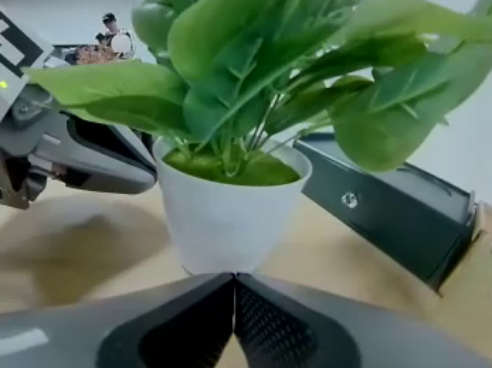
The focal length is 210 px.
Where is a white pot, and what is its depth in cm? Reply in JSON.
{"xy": [224, 228], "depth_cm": 13.0}
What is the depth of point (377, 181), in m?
0.21
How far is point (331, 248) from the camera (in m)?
0.20
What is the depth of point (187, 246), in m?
0.15
